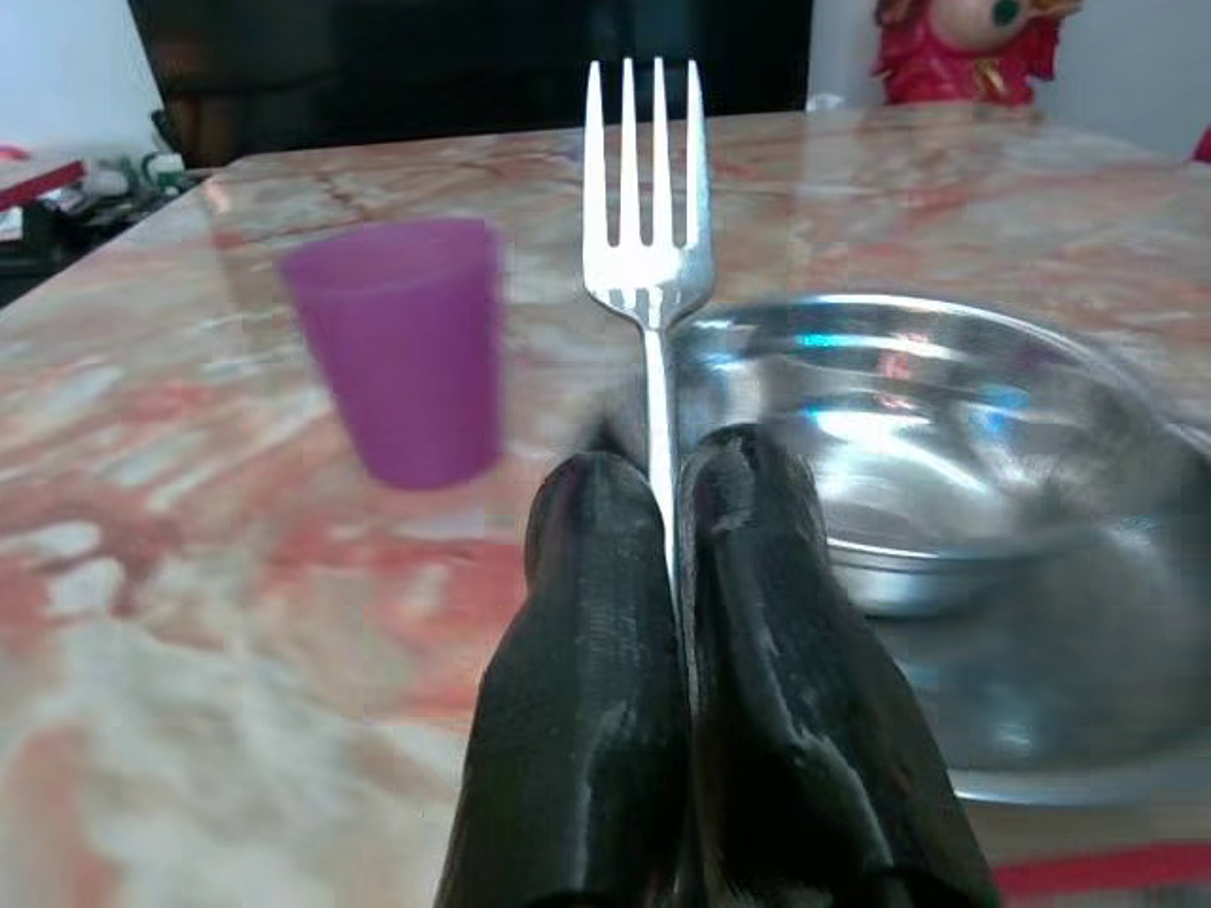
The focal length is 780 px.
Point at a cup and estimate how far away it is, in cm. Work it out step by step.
Pixel: (400, 345)
Edges: (316, 363), (499, 349)
Span in the image = √((499 − 316)² + (363 − 349)²) = 184 px
True span ≈ 5.8 cm
Distance from the camera = focal length × true span / span in the image = 780 × 5.8 / 184 = 24.6 cm
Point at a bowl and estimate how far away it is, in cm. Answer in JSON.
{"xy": [928, 456], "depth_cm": 24.1}
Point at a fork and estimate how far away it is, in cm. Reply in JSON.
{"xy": [649, 279], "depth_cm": 13.7}
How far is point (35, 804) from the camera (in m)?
0.182
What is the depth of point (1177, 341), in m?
0.353
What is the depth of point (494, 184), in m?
0.681
